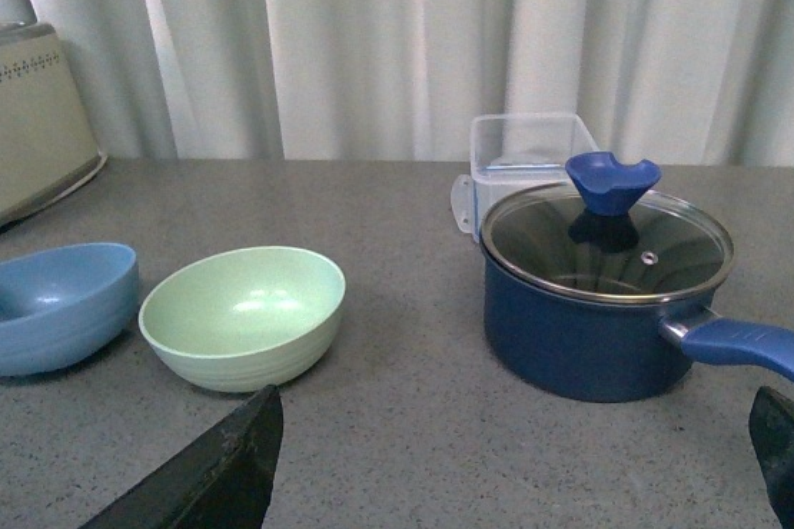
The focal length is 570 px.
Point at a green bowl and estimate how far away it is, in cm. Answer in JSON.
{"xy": [243, 319], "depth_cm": 43.3}
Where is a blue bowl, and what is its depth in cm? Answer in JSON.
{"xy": [59, 315], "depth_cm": 34.8}
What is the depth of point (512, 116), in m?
0.697
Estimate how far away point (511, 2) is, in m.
0.685
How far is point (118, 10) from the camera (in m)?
0.696
